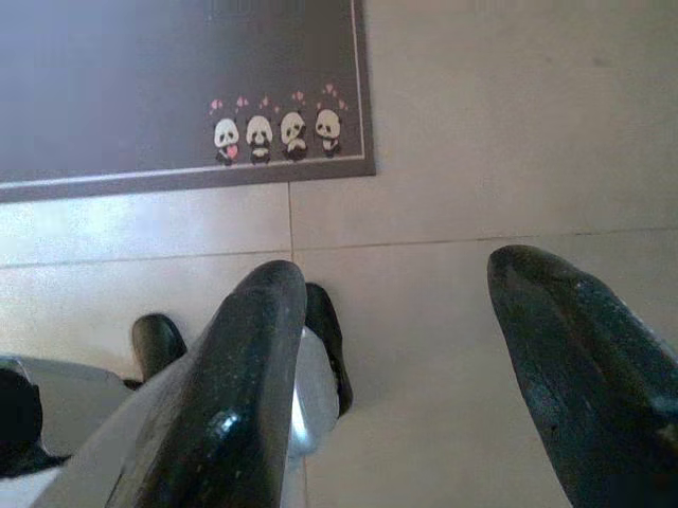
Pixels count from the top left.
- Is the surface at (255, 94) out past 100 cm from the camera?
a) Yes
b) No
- b
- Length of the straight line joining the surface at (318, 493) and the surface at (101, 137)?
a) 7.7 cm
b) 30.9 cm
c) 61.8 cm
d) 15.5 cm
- c
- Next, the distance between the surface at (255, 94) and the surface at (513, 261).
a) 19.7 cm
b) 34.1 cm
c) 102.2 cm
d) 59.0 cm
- d
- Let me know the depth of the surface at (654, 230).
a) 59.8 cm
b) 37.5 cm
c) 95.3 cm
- a
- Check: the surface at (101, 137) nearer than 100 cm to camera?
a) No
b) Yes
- b
